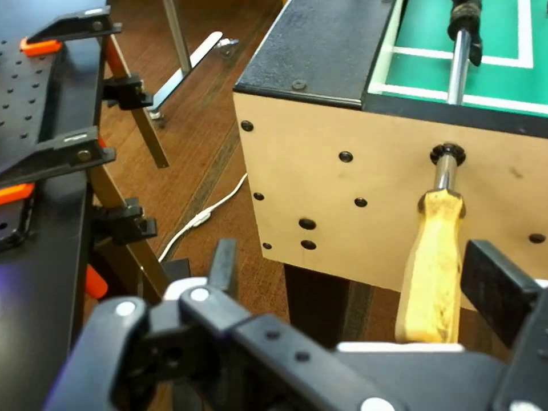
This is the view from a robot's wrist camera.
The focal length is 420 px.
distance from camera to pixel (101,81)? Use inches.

18.3 inches.

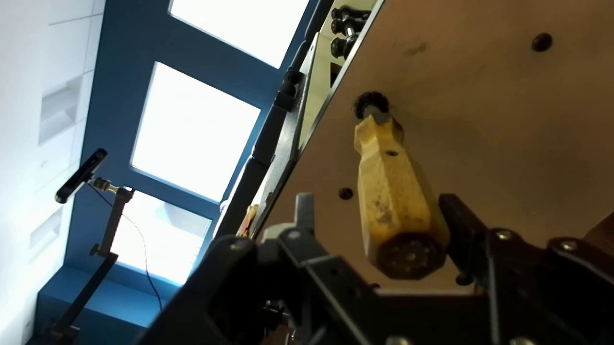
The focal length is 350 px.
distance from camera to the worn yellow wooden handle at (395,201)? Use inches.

5.9 inches.

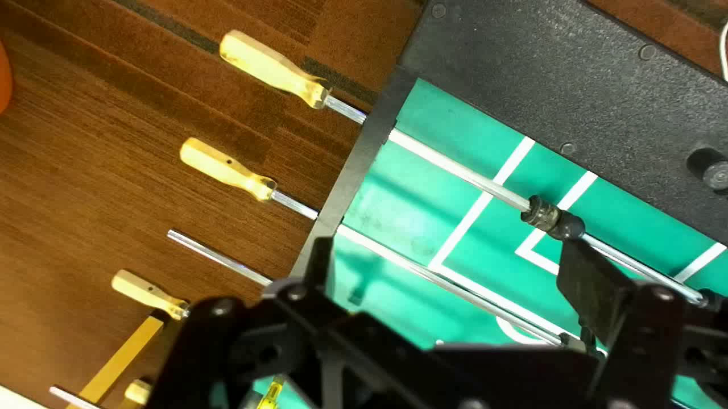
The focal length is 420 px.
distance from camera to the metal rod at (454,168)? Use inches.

18.6 inches.

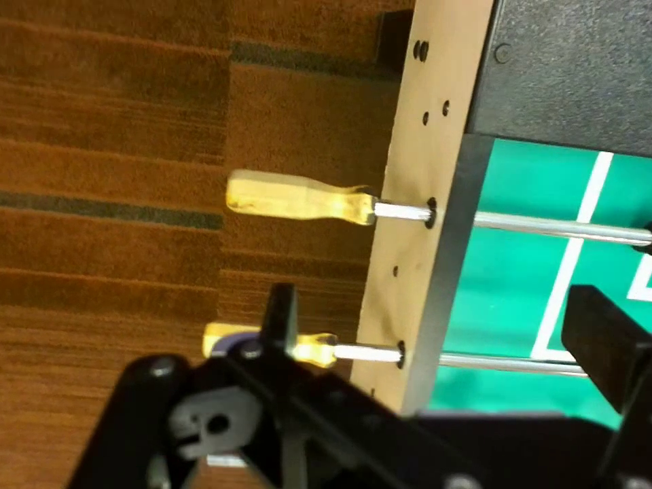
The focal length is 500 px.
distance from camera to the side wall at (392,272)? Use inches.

22.4 inches.

